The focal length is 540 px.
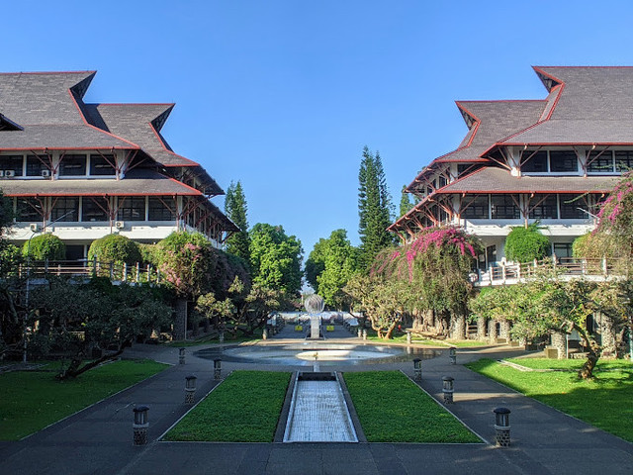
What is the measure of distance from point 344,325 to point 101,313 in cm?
3962

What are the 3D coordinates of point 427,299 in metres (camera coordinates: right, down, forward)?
(6.56, 3.65, 31.80)

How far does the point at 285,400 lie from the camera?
14289 millimetres

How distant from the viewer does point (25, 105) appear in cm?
4219

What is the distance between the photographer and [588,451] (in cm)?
984

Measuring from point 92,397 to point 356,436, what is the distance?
8.15 meters

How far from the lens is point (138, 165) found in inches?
1603

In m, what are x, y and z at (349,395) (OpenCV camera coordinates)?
(0.91, 4.33, 14.81)

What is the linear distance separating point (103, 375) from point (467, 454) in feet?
45.0

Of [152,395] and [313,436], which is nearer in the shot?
[313,436]

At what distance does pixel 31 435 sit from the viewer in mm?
10812

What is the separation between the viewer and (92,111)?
44.9 meters

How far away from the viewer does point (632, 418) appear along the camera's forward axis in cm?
1223

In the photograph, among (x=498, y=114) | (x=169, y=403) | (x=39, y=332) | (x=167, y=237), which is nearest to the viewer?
(x=169, y=403)

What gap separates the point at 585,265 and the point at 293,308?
167ft

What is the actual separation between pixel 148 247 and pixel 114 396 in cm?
2103

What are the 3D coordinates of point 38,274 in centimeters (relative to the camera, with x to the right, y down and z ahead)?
(-1024, 136, 1983)

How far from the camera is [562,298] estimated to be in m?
15.4

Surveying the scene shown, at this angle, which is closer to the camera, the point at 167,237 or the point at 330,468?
the point at 330,468

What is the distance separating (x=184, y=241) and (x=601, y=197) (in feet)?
87.6

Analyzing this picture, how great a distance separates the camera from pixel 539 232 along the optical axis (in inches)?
1368

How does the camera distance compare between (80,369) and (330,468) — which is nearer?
(330,468)

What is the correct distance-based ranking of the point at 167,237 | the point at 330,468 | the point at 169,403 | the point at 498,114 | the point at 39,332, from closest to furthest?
the point at 330,468
the point at 169,403
the point at 39,332
the point at 167,237
the point at 498,114
